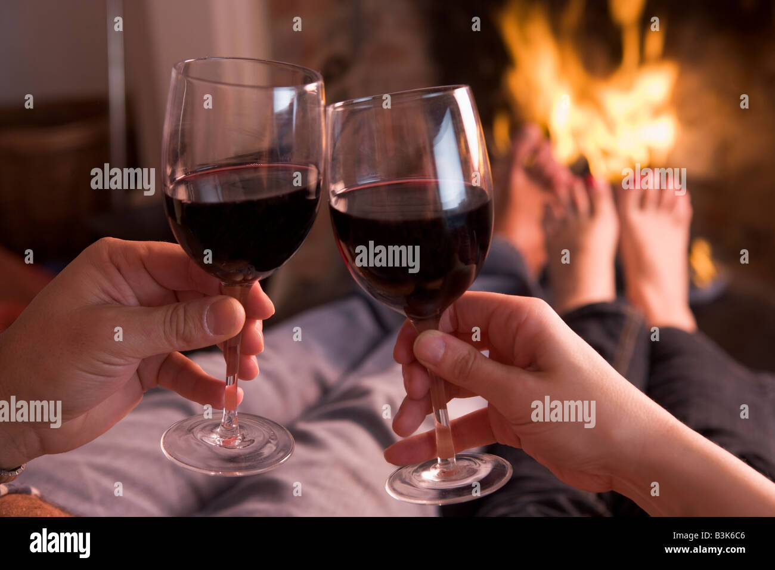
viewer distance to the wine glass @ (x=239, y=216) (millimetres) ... 482
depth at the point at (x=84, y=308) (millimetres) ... 539
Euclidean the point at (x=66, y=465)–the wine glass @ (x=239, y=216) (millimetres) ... 222
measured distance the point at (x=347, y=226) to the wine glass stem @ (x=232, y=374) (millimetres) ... 100
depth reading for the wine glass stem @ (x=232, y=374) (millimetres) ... 524
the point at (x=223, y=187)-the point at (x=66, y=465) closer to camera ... point at (x=223, y=187)
